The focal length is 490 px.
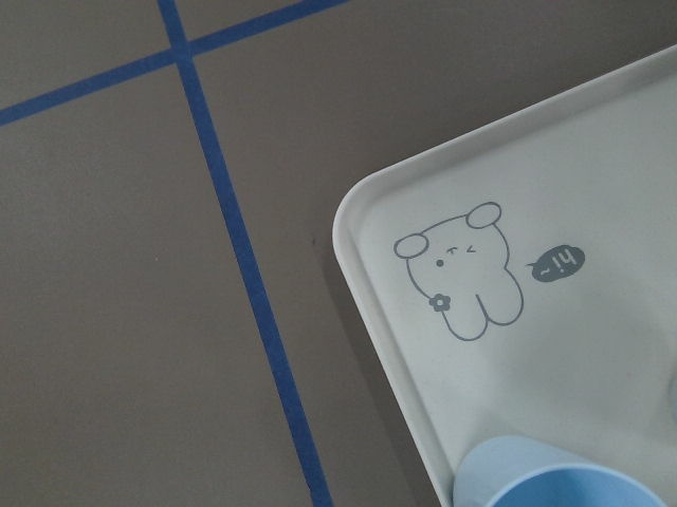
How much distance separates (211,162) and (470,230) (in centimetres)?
14.7

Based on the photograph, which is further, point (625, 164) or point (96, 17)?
point (96, 17)

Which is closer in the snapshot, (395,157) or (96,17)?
(395,157)

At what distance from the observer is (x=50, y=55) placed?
0.945ft

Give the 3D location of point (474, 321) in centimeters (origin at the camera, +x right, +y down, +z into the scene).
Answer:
(7.0, 3.4, 25.4)

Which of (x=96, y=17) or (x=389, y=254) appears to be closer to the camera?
(x=389, y=254)

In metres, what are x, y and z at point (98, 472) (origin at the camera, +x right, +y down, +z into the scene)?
(-0.127, 0.115, 0.260)

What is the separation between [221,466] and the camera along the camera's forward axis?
0.840ft

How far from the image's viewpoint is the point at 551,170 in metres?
0.26

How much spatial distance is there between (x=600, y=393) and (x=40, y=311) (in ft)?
0.98

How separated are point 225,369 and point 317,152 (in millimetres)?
127

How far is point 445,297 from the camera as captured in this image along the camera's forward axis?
0.841 feet

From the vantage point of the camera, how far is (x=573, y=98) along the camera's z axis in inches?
10.18

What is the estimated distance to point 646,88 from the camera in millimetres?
261

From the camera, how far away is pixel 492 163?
262 mm

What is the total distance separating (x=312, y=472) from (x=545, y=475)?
0.12 meters

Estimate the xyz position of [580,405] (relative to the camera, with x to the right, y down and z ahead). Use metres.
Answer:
(0.121, 0.075, 0.246)

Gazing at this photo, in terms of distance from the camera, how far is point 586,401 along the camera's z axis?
246 mm

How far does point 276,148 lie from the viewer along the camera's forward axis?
0.895 feet

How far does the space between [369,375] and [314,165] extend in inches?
4.60

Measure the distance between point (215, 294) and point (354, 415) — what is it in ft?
0.32
